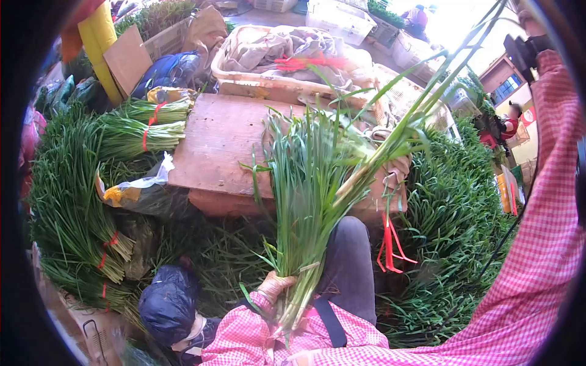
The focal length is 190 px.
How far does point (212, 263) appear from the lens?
49.7cm

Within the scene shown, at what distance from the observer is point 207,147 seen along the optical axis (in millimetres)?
463

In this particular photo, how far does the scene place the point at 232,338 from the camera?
240mm

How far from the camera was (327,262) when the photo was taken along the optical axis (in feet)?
1.33

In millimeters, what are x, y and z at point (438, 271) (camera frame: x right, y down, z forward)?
(473, 313, 485)

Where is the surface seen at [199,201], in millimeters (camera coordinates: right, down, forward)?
(-278, 49, 437)

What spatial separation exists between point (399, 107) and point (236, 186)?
3.768 ft

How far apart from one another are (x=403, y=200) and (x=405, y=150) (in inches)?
15.15

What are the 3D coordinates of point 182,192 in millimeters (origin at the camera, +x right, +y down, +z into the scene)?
(-405, 31, 524)

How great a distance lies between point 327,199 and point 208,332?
0.39 m

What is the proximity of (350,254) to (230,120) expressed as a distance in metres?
0.49

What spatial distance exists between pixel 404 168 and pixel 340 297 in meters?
0.47

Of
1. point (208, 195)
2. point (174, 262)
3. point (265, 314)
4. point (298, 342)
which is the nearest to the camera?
point (298, 342)

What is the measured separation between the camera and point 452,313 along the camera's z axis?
0.35m

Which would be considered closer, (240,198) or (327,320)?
(327,320)

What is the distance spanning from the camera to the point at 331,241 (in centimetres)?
42.4

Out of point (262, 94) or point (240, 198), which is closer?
point (240, 198)

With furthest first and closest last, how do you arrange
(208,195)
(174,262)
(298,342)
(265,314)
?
1. (174,262)
2. (208,195)
3. (265,314)
4. (298,342)

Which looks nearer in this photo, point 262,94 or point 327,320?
point 327,320

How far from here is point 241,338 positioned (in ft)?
0.82

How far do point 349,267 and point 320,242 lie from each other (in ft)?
0.30

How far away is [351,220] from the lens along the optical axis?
0.44 metres

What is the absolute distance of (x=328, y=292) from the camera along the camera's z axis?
0.37 meters
